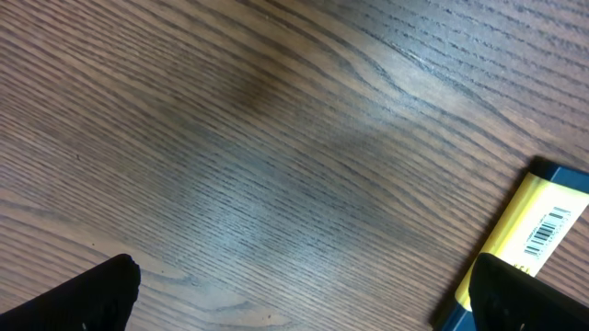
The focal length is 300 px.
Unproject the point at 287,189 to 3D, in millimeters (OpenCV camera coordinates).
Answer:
(-4, 12, 158)

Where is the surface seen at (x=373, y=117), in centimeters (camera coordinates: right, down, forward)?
(3.7, -2.4, 14.2)

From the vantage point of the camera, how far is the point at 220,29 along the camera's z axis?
13.5 centimetres

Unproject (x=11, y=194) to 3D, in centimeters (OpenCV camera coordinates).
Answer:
(-16.8, 1.6, 17.4)

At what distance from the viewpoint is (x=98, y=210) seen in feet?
0.566

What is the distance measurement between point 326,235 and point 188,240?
0.080m

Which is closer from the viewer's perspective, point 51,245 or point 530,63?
point 530,63

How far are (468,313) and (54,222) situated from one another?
0.248m

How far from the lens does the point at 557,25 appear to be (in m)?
0.122

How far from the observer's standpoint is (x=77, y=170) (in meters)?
0.165

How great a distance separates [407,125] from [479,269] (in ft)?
0.246

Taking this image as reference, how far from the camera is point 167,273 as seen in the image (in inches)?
7.23

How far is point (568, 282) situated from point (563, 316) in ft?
0.463

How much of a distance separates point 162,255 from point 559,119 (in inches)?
8.60

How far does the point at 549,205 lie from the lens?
143 millimetres

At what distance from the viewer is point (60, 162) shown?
16.4 centimetres

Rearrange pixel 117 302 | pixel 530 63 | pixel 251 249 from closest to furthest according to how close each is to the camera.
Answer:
pixel 117 302
pixel 530 63
pixel 251 249

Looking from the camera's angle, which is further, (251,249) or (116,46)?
(251,249)

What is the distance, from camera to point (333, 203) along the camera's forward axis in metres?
0.158

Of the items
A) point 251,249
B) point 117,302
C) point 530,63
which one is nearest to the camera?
point 117,302

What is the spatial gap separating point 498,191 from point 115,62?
19.9 cm

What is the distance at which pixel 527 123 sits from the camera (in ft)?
0.447

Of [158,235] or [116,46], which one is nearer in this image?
[116,46]
